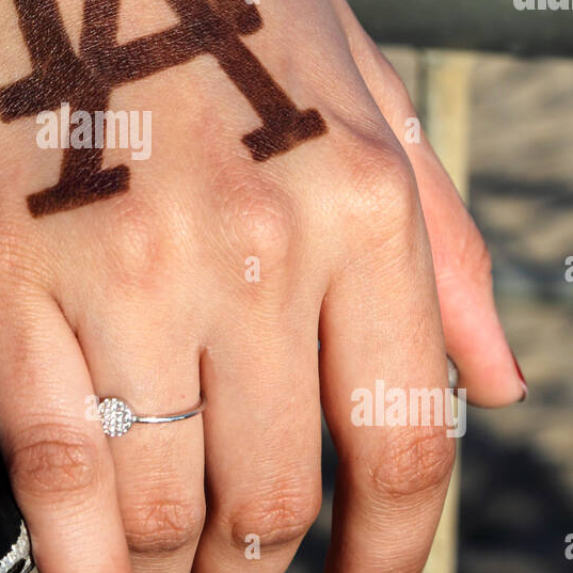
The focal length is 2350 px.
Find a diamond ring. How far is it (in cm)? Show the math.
Position in the image: (127, 417)
Endpoints: (100, 417), (201, 412)
Size in the image = sqrt((201 - 100)**2 + (417 - 412)**2) = 101 px
True size ~ 1.8 cm
Depth = focal length * true size / size in the image = 2350 * 1.8 / 101 = 41.9 cm
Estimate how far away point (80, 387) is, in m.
0.42
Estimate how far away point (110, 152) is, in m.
0.43
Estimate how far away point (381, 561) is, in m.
0.45
